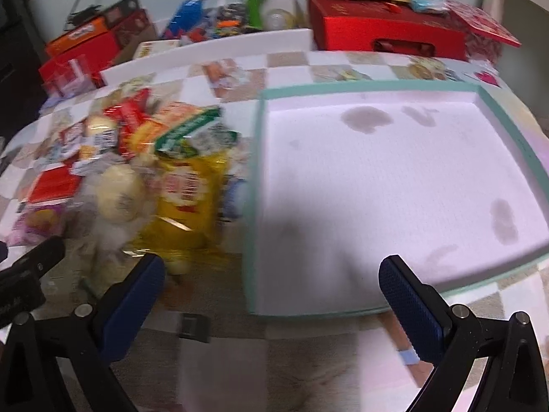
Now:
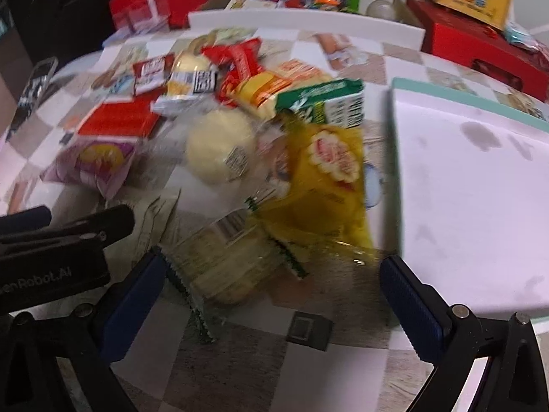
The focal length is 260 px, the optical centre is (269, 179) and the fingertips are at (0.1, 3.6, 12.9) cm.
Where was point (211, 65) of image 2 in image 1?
[114, 122]
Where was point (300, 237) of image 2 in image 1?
[172, 254]
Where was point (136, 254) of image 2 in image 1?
[73, 287]
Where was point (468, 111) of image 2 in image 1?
[351, 98]
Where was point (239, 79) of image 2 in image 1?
[130, 132]
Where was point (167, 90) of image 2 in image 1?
[81, 154]
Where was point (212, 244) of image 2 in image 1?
[111, 269]
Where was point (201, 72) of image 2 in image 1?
[106, 132]
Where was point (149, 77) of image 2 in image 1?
[71, 143]
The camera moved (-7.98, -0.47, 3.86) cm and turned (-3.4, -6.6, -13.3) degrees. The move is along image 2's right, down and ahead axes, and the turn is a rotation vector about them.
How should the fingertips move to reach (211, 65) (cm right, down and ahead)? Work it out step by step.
Same point in image 1: (114, 122)
Lens distortion: too large to triangulate
Depth by eye ≈ 28.0 cm
Right of the camera ≈ -6.9 cm
Down from the camera ≈ -13.5 cm
From the fingertips = (right, down, depth) - fingertips = (-6.9, -13.5, 28.0) - (0.1, 3.6, 12.9) = (-7.0, -17.1, 15.1) cm
Would closing now pinch that exact spot? no
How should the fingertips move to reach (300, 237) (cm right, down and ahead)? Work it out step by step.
Same point in image 1: (172, 254)
Lens distortion: too large to triangulate
Depth by eye ≈ 14.2 cm
Right of the camera = (x - centre x) · depth / focal length = (300 - 269) · 14.2 / 260 = 1.7 cm
Down from the camera = (y - centre y) · depth / focal length = (237 - 179) · 14.2 / 260 = 3.2 cm
From the fingertips = (right, down, depth) - fingertips = (1.7, 3.2, 14.2) - (0.1, 3.6, 12.9) = (1.6, -0.4, 1.3) cm
Would closing now pinch that exact spot? maybe
